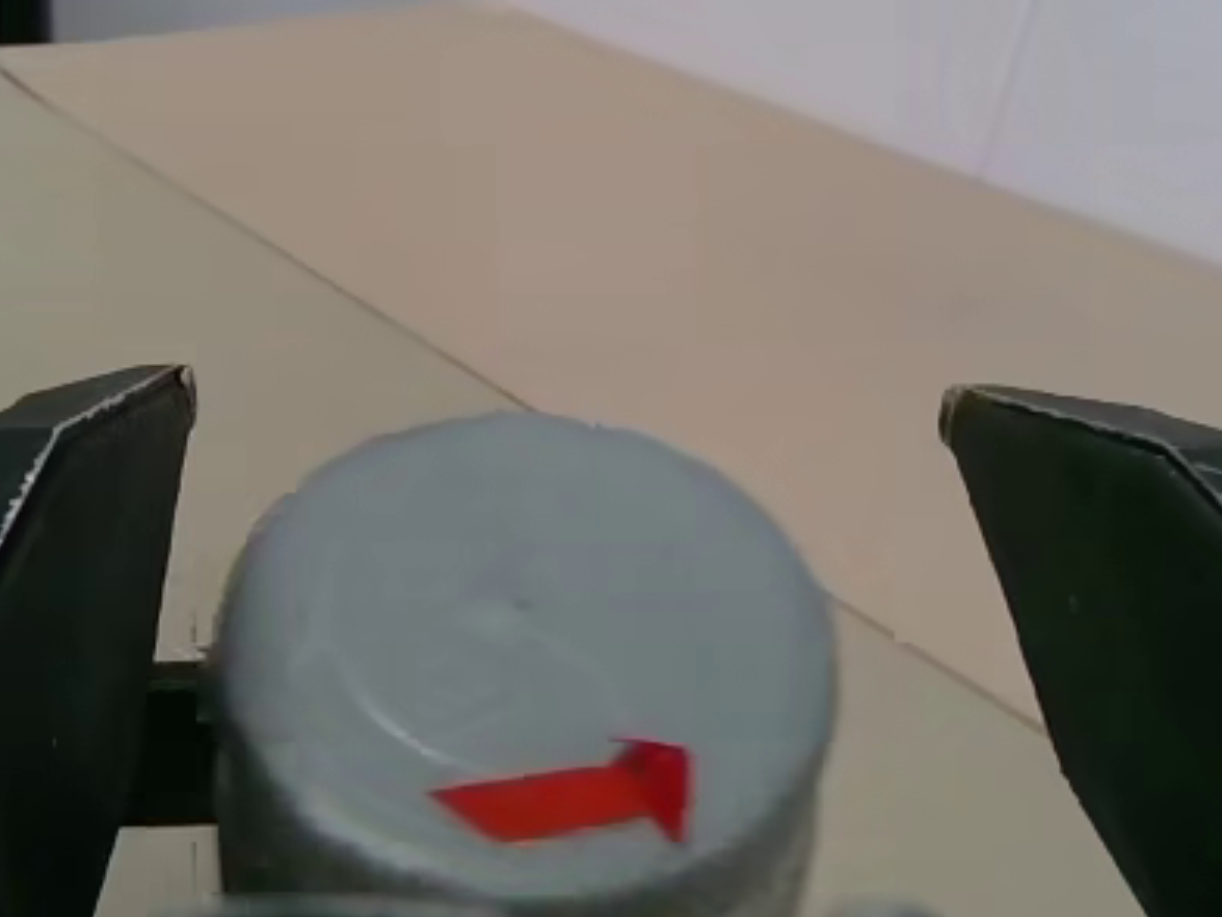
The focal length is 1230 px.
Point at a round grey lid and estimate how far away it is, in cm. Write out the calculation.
Location: (500, 597)
Edge pixels: (219, 626), (830, 711)
Span in the image = √((830 - 219)² + (711 - 626)²) = 617 px
Real span ≈ 4.3 cm
Distance from the camera = focal length × real span / span in the image = 1230 × 4.3 / 617 = 8.6 cm
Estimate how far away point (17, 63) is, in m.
0.658
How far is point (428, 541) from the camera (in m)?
0.083
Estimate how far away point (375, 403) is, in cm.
39.2
